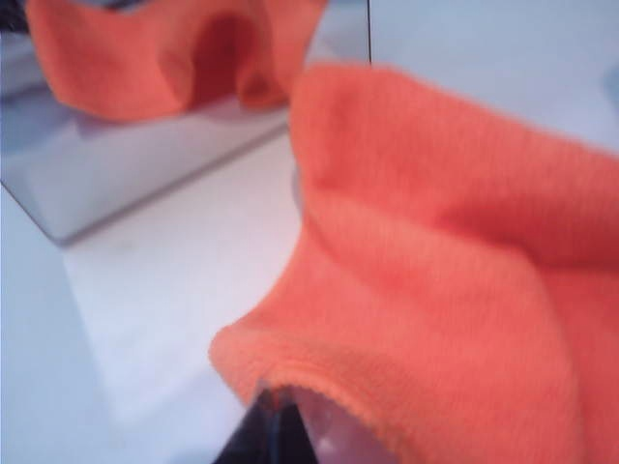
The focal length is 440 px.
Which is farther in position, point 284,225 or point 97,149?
point 97,149

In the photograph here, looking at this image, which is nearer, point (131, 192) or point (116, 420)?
point (116, 420)

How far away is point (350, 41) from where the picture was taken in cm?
29.7

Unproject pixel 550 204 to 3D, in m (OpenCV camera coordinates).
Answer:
(0.082, -0.010, 0.155)

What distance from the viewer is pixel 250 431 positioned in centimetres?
8.2

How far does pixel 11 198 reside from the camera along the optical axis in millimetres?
232

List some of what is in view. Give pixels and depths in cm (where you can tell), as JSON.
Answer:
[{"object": "cloth", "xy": [455, 272], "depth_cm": 15.6}, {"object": "mirror", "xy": [146, 145]}]

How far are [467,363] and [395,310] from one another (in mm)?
29

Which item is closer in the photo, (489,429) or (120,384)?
(489,429)

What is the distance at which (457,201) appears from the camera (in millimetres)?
164

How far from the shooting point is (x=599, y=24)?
0.952ft

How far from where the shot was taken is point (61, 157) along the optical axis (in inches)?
9.75

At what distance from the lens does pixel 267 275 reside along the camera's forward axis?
195 mm

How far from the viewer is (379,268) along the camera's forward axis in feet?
0.526

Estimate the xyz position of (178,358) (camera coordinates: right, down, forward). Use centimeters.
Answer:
(-5.6, 5.0, 17.6)

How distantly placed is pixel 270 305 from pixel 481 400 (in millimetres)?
78

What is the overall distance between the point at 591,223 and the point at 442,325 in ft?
0.212

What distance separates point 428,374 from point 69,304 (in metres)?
0.154
